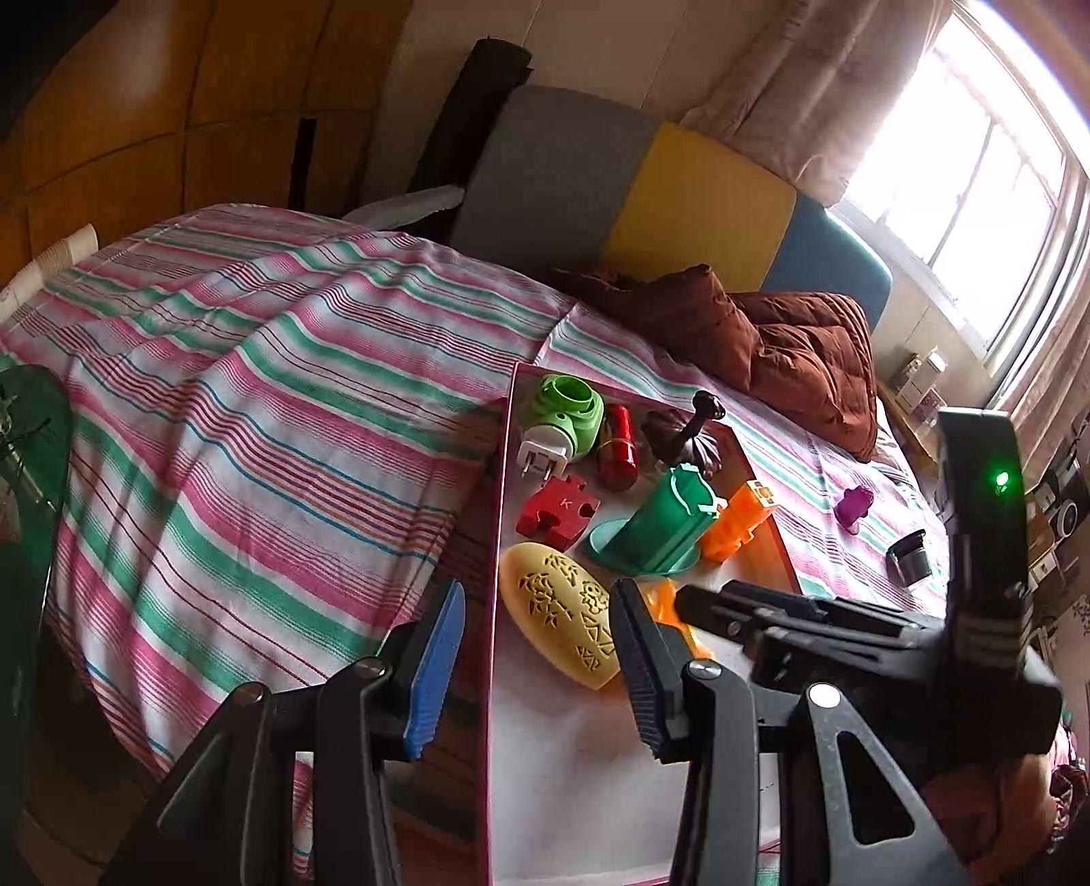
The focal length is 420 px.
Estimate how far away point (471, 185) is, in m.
0.839
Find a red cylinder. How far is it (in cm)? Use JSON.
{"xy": [618, 469], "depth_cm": 25.2}
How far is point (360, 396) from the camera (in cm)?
26.0
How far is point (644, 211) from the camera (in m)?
0.799
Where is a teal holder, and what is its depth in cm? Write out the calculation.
Pixel: (656, 540)
Opposite edges: (613, 570), (713, 491)
Span in the image = √((713 − 613)² + (570 − 491)²) = 127 px
Real span ≈ 6.8 cm
Depth = focal length × real span ÷ span in the image = 420 × 6.8 ÷ 127 = 22.5 cm
